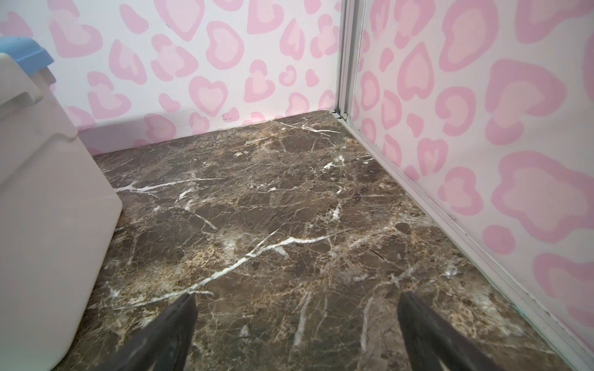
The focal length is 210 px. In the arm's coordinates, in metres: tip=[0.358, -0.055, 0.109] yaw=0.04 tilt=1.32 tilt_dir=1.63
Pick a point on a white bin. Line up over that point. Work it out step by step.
White bin: pixel (60, 204)
Spot straight below the gripper: (303, 360)
Offset right in the picture: about -0.211 m
Offset up in the picture: about 0.094 m
Picture right, in the arm's axes = (cos(yaw), sin(yaw)) = (cos(0.04), sin(0.04)) = (0.999, 0.040)
Picture up, in the arm's axes = (-sin(yaw), cos(yaw)) = (-0.040, 0.999)
Move = offset right * picture right + offset up * picture up = -0.211 * (0.999, 0.040) + 0.094 * (-0.040, 0.999) = (-0.215, 0.085) m
Goal = tip + move = (0.358, -0.055) + (-0.215, 0.085) = (0.143, 0.030) m
Distance to move = sqrt((-0.215)^2 + 0.085^2) = 0.231 m
Lined up before the move (within 0.02 m)? 0.231 >= 0.02, so no
